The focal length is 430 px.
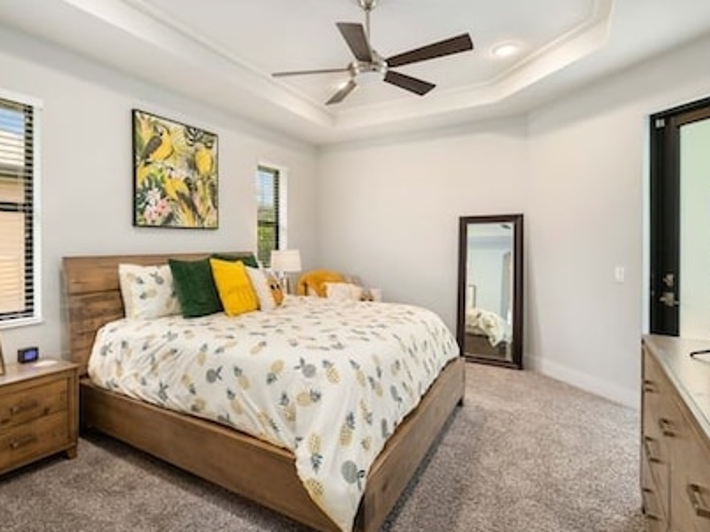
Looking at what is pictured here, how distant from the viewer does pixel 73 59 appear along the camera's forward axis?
279 cm

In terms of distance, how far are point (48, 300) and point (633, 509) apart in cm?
357

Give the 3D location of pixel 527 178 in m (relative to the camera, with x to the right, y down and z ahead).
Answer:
(1.76, -0.94, 4.90)

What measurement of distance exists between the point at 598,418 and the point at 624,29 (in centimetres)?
273

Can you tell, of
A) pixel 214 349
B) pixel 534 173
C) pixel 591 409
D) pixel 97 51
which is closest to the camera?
pixel 214 349

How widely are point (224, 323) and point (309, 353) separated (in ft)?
3.12

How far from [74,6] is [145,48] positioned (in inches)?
22.8

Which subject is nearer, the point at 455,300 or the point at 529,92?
the point at 529,92

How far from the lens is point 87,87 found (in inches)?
114

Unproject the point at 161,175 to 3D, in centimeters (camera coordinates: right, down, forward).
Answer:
(-170, -79, 348)

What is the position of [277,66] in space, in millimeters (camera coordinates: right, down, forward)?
(-732, -1822, 3768)

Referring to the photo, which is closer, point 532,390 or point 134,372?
point 134,372

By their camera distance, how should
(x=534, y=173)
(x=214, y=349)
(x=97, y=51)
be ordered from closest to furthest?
1. (x=214, y=349)
2. (x=97, y=51)
3. (x=534, y=173)

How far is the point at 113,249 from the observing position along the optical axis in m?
3.14

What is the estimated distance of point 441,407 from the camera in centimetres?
295

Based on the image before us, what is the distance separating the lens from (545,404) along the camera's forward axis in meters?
3.81

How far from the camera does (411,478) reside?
247 centimetres

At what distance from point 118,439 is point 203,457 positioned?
33.5 inches

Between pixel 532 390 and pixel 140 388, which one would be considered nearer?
pixel 140 388

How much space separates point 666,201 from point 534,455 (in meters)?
2.22

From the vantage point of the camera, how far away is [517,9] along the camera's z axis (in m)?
3.17

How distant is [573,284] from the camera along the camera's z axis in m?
4.39

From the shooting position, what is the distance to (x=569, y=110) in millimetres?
4358
